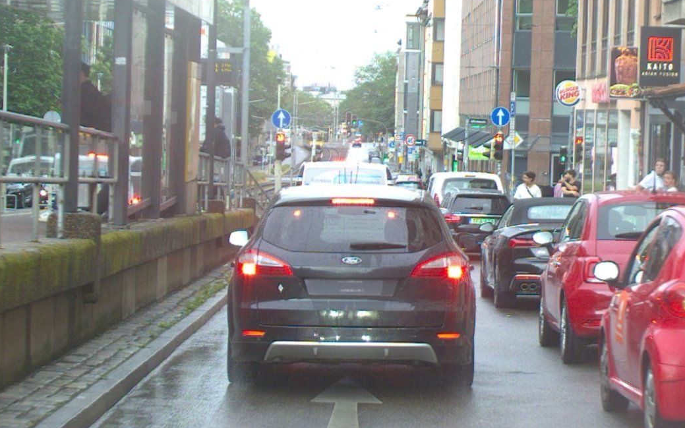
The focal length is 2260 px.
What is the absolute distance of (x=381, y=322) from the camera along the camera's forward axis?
50.2 feet

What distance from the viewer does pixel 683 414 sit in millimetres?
12706

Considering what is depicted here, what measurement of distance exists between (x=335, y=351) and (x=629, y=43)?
3536 centimetres

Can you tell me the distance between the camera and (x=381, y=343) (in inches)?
604

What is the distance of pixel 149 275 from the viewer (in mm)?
21917

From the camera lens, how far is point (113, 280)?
1832 cm

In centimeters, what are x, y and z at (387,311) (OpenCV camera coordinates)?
(30, 66, 1530)

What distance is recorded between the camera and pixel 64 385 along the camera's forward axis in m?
15.5

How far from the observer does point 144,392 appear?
52.3 ft

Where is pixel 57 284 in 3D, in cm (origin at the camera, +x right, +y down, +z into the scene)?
(-190, 47, 1513)

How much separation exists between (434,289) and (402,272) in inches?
9.9

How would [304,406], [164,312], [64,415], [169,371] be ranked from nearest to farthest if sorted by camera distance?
[64,415]
[304,406]
[169,371]
[164,312]

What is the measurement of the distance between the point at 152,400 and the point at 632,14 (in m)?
35.0

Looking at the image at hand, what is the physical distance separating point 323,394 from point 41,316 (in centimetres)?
195

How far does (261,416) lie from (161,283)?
27.5ft

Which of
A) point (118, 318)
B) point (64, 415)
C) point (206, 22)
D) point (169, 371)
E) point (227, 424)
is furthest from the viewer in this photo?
point (206, 22)

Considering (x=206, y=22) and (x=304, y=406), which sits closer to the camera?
(x=304, y=406)

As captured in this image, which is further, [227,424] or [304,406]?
[304,406]

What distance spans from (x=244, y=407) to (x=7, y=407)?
206 centimetres

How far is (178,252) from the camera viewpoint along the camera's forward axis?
78.9ft

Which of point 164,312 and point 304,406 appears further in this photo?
point 164,312

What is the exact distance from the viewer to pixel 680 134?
1615 inches

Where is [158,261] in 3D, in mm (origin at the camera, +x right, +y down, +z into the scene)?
(-1777, 454, 21867)
